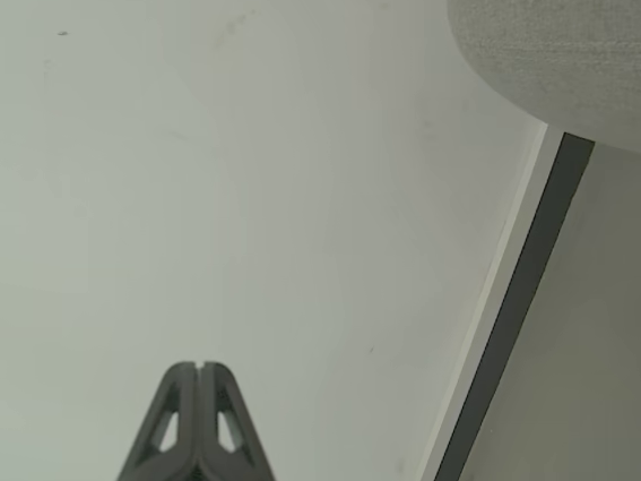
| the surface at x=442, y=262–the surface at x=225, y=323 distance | 279 mm |
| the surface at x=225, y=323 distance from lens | 686 mm |
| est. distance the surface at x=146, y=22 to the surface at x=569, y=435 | 654 mm |
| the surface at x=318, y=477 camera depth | 804 mm |
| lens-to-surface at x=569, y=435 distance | 685 mm |
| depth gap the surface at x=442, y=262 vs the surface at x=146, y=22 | 172 mm |
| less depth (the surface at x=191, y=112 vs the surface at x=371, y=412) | the surface at x=191, y=112 |
